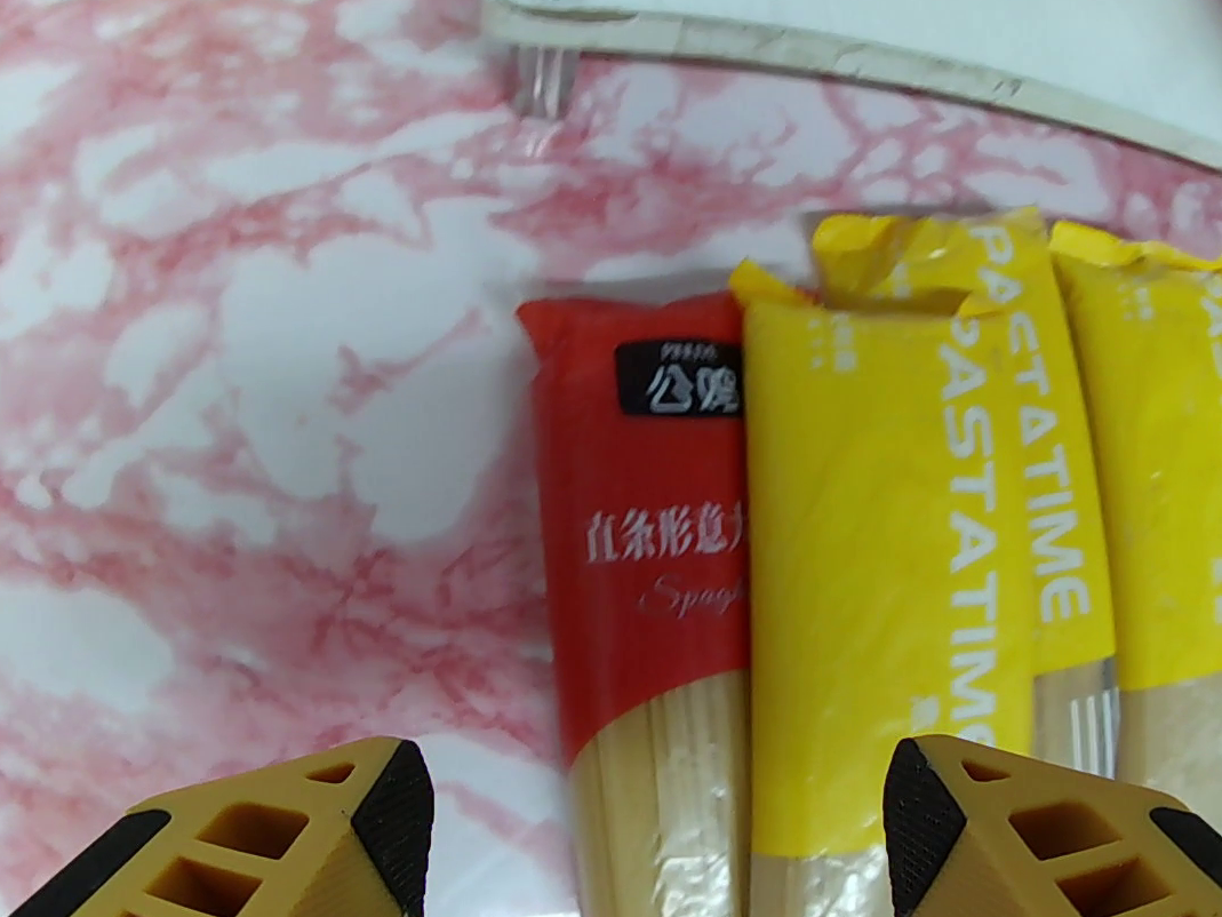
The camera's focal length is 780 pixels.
[request] Compared to the yellow spaghetti pack near (1156, 315), does the red pack near (637, 388) lie to the left or the right in this wrist-camera image?
[reply] left
[request] Is the red pack near (637, 388) thinner than 40 millimeters across?
[reply] no
